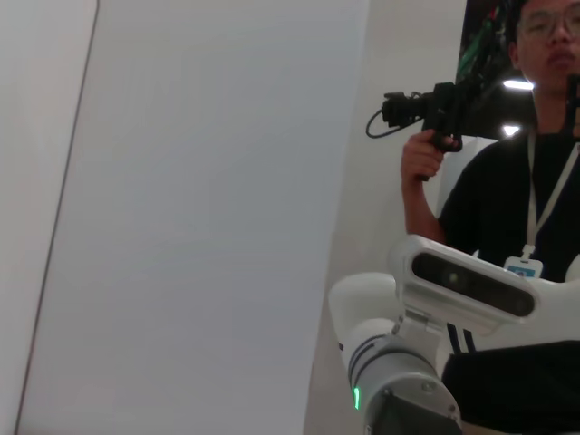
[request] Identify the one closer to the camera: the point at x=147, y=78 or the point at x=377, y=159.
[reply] The point at x=147, y=78.
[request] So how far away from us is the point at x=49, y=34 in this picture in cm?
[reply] Around 68.2 cm.
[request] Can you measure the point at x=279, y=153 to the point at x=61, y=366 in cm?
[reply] Around 42.8 cm.
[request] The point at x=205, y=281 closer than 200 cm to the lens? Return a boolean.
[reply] True
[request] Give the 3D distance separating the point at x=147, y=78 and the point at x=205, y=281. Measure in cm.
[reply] Around 30.0 cm.
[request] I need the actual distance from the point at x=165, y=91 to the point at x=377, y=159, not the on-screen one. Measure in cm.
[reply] Around 113.8 cm.
